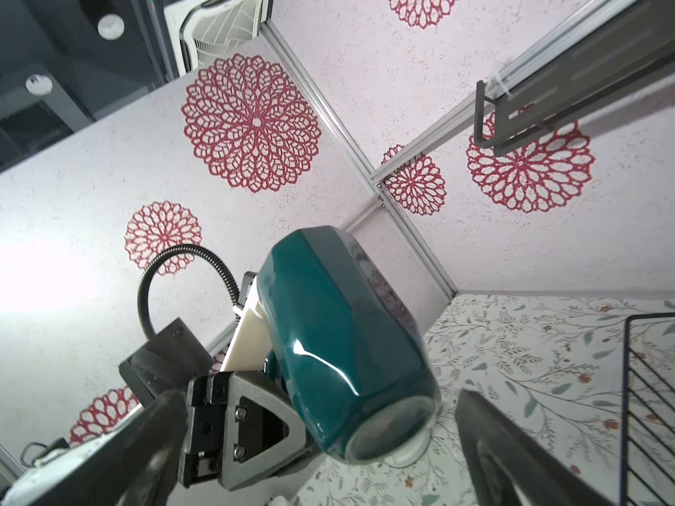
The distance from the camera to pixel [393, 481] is 53 cm.
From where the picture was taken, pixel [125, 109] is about 66 cm away.
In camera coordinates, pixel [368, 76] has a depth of 68 cm.
